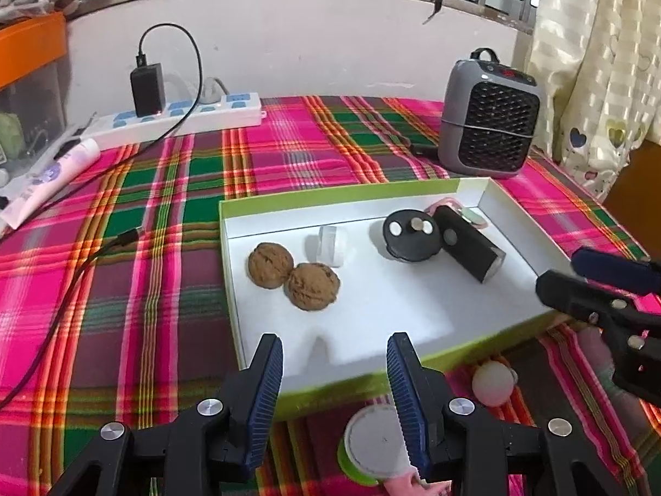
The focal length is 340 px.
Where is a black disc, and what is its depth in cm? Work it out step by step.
Position in the image: (411, 247)
Edges: (405, 209), (419, 262)
Size in pixels = sqrt((419 - 405)^2 + (262 - 209)^2) = 55 px
Actual size ≈ 4.1 cm
Distance = focal length * actual size / size in pixels = 340 * 4.1 / 55 = 25.3 cm
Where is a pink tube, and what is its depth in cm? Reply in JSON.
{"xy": [84, 156], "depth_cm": 29.8}
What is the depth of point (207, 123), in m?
0.380
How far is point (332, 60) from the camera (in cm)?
52.8
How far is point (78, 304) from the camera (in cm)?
18.7
